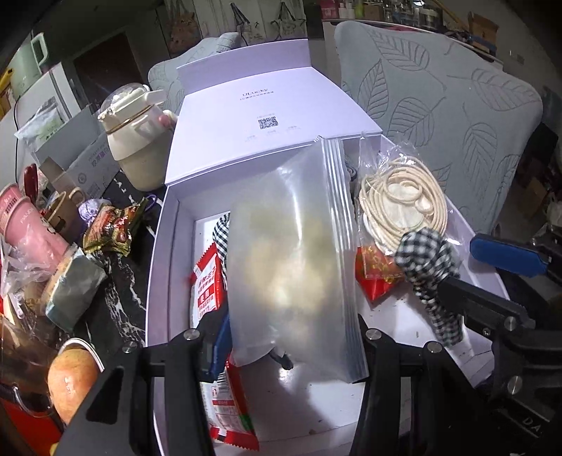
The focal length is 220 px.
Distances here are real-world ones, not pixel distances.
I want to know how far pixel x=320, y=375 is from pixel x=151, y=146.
Roughly 12.0 inches
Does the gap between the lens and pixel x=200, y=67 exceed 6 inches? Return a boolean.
True
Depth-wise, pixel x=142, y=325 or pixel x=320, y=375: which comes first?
Pixel x=320, y=375
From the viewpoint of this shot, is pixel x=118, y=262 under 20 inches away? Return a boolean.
True
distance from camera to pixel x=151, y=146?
Roughly 8.9 inches
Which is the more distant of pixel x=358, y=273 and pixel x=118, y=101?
Pixel x=118, y=101
